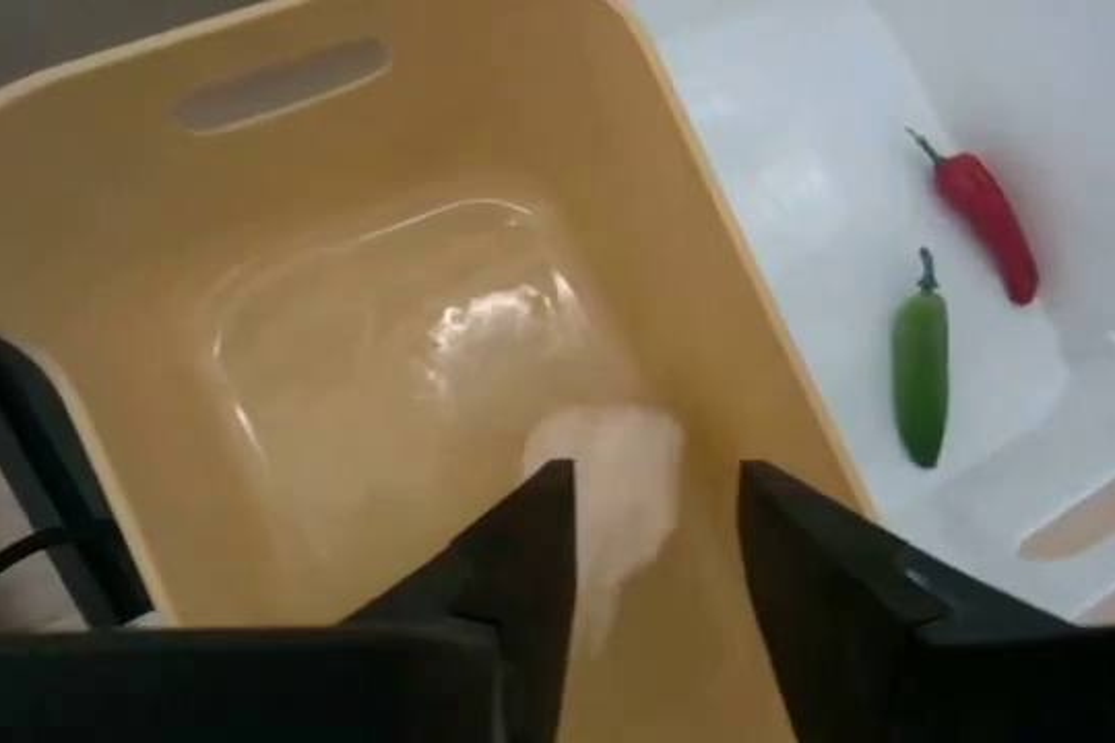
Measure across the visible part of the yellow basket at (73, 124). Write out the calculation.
Real span ≈ 15.9 cm
Opposite edges: (46, 371), (806, 371)
Apparent span = 806 − 46 = 760 px
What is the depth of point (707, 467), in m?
0.196
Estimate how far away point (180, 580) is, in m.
0.146
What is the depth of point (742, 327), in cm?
14.9
